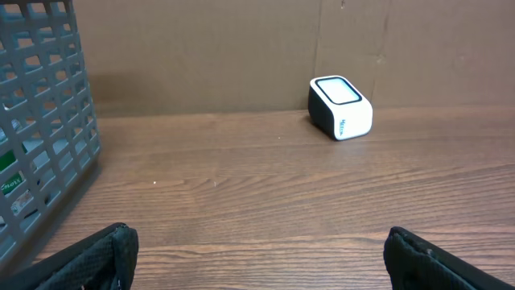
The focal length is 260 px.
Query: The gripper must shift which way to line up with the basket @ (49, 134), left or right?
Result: I'd say left.
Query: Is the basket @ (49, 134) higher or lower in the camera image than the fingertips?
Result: In the camera image, the basket @ (49, 134) appears higher than the fingertips.
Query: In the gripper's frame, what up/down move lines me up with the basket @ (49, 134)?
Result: Move the gripper 41 millimetres down.
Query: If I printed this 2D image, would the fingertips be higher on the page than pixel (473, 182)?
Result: No.
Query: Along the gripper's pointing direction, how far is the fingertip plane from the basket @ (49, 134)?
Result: Roughly 188 millimetres ahead of the tips.
